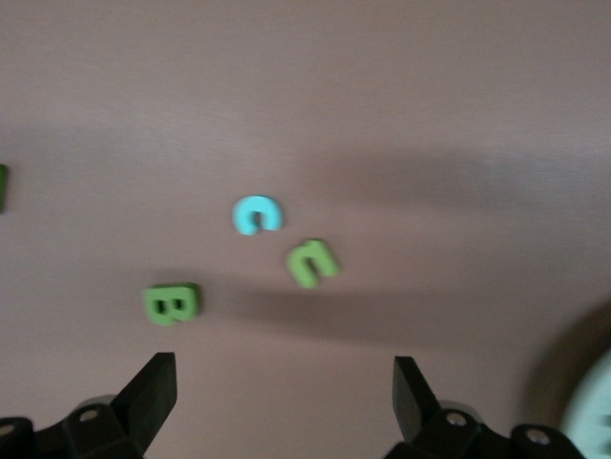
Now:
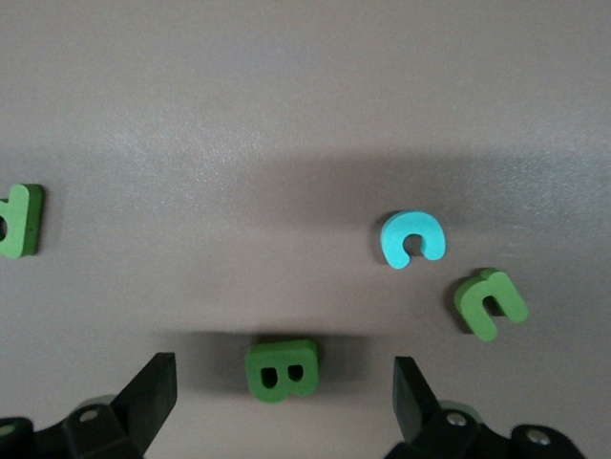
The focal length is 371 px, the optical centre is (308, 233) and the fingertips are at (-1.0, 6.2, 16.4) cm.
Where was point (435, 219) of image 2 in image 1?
[269, 202]
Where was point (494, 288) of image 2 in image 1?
[313, 252]
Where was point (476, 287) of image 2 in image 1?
[301, 251]
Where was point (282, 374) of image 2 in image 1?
[168, 304]
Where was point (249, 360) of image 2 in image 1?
[145, 293]
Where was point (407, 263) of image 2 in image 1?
[253, 232]
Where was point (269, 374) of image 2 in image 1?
[159, 304]
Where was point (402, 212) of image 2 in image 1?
[249, 196]
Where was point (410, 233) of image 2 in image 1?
[255, 211]
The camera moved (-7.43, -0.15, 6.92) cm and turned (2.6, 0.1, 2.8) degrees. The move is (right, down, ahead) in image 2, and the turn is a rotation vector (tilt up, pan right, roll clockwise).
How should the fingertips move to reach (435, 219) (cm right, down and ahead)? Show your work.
Same point in image 1: (269, 202)
Lens distortion: small
Without the rotation = (269, 202) rotated by (-2.6, -0.1, -2.8) degrees = (267, 221)
Parallax in x = 267 - 435 = -168 px
Pixels from centre = 267 - 308 = -41 px
Depth = (focal length * move right - pixels from centre * move ahead) / parallax = (371 * (-7.43) - (-41) * 6.92) / (-168) = (-2756.53 - (-283.72)) / (-168) = -2472.81 / (-168) = 14.7 cm
Right of the camera = (x - centre x) * depth / focal length = (435 - 308) * 14.7 / 371 = 5.0 cm
Down from the camera = (y - centre y) * depth / focal length = (219 - 233) * 14.7 / 371 = -0.6 cm
Offset = (right, down, depth) - fingertips = (5.0, -0.6, 14.7) - (-1.0, 6.2, 16.4) = (6.0, -6.8, -1.7) cm
Between the fingers? no
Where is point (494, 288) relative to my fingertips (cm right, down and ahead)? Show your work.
Same point in image 1: (313, 252)
Lens distortion: small
Without the rotation = (313, 252) rotated by (-2.6, -0.1, -2.8) degrees = (314, 269)
Parallax in x = 314 - 494 = -180 px
Pixels from centre = 314 - 308 = 6 px
Depth = (focal length * move right - pixels from centre * move ahead) / parallax = (371 * (-7.43) - 6 * 6.92) / (-180) = (-2756.53 - 41.52) / (-180) = -2798.05 / (-180) = 15.5 cm
Right of the camera = (x - centre x) * depth / focal length = (494 - 308) * 15.5 / 371 = 7.8 cm
Down from the camera = (y - centre y) * depth / focal length = (288 - 233) * 15.5 / 371 = 2.3 cm
Offset = (right, down, depth) - fingertips = (7.8, 2.3, 15.5) - (-1.0, 6.2, 16.4) = (8.8, -3.9, -0.9) cm
Between the fingers? no
